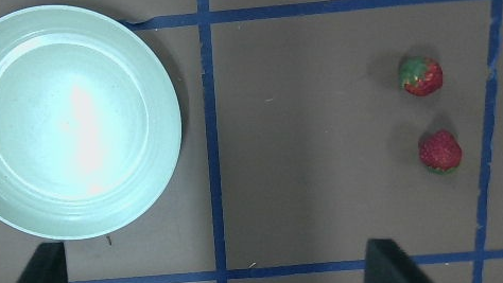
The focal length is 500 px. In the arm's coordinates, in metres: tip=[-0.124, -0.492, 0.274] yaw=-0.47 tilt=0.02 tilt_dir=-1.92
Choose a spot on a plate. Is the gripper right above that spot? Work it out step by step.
Plate: at (61, 111)
Spot straight below the gripper: (199, 105)
Offset right in the image ≈ -0.118 m
Offset up in the image ≈ -0.003 m
Image right, in the arm's axes = (cos(yaw), sin(yaw)) = (cos(-0.47), sin(-0.47)) = (0.892, -0.453)
Image up, in the arm's axes = (-sin(yaw), cos(yaw)) = (0.453, 0.892)
Move = offset right × image right + offset up × image up = -0.118 × (0.892, -0.453) + (-0.003) × (0.453, 0.892) = (-0.107, 0.051) m
Target = tip + move = (-0.124, -0.492) + (-0.107, 0.051) = (-0.231, -0.441) m
Distance to move = √((-0.107)² + 0.051²) = 0.119 m
Lined up (within 0.02 m)? 0.119 ≥ 0.02, so no
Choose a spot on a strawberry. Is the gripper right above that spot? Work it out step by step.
Strawberry: at (419, 71)
Spot straight below the gripper: (199, 105)
Offset right in the image ≈ 0.177 m
Offset up in the image ≈ 0.028 m
Image right, in the arm's axes = (cos(yaw), sin(yaw)) = (cos(-0.47), sin(-0.47)) = (0.892, -0.453)
Image up, in the arm's axes = (-sin(yaw), cos(yaw)) = (0.453, 0.892)
Move = offset right × image right + offset up × image up = 0.177 × (0.892, -0.453) + 0.028 × (0.453, 0.892) = (0.171, -0.055) m
Target = tip + move = (-0.124, -0.492) + (0.171, -0.055) = (0.047, -0.547) m
Distance to move = √(0.171² + (-0.055)²) = 0.180 m
Lined up (within 0.02 m)? 0.180 ≥ 0.02, so no
